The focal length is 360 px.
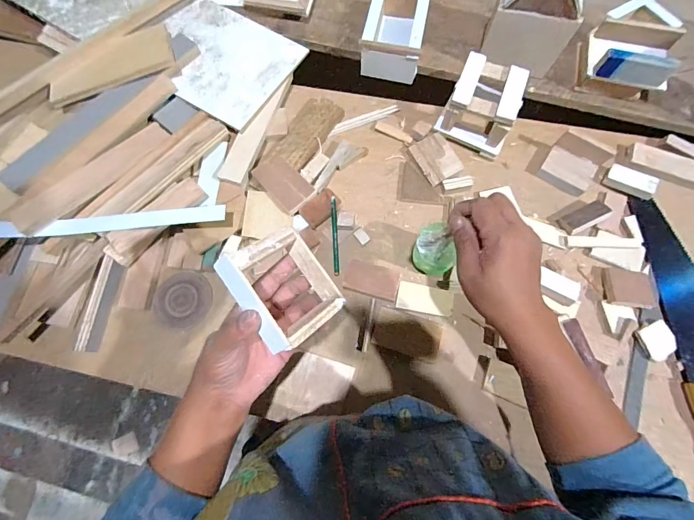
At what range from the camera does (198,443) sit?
0.313 metres

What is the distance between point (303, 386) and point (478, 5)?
72.0cm

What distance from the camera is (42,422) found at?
119.1cm

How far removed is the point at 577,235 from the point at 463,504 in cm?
44.6

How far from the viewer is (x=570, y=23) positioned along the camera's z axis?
49.9 cm

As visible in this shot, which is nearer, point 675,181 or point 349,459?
point 349,459

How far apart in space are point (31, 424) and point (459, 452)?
4.987ft

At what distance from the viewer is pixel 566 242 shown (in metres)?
0.535

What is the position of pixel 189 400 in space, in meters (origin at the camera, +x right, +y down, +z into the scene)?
(-0.142, 0.125, 0.319)

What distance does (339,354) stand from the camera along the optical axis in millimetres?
503

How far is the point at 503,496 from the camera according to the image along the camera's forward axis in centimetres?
24.8

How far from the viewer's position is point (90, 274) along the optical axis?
51.8 centimetres

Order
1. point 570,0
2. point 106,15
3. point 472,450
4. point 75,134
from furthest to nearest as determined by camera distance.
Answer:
point 106,15 > point 75,134 > point 570,0 > point 472,450

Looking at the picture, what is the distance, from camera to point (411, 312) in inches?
19.98

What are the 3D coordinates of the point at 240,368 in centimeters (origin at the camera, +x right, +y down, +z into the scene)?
(-9.8, 9.9, 32.7)

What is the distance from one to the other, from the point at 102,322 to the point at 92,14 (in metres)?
0.534

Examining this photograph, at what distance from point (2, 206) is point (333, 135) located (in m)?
0.489

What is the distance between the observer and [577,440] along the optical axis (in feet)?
1.045

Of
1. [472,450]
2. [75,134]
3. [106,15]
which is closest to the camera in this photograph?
[472,450]

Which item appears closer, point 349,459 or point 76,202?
point 349,459

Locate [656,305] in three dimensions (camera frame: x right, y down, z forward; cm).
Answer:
(42.0, 6.1, 50.3)

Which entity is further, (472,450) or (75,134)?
(75,134)

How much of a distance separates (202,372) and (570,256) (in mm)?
516
